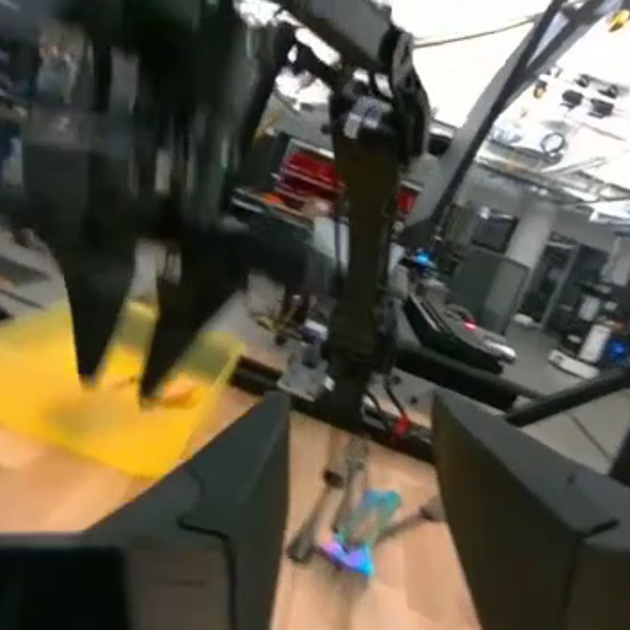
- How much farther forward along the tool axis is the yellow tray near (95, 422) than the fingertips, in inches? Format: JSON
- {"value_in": 12}
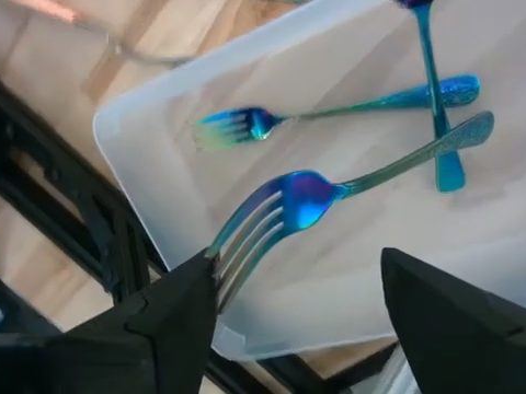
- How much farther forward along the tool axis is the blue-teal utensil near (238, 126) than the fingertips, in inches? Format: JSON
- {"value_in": 6}
